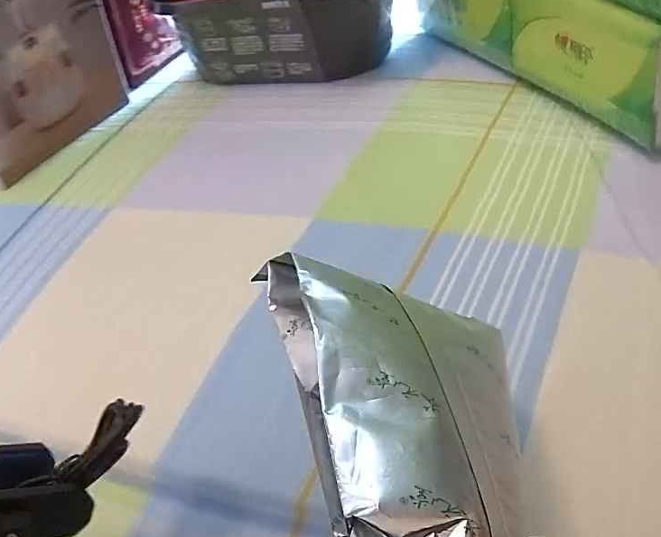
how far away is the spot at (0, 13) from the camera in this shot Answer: 437 millimetres.
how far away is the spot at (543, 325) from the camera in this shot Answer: 291 millimetres.
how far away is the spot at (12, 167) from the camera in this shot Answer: 495 millimetres.
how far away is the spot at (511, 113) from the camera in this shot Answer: 433 millimetres.
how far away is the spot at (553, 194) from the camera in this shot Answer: 360 millimetres.
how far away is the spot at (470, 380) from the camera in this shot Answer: 135 millimetres.
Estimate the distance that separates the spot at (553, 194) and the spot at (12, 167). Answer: 402 millimetres.
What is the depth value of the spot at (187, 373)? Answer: 312 millimetres.
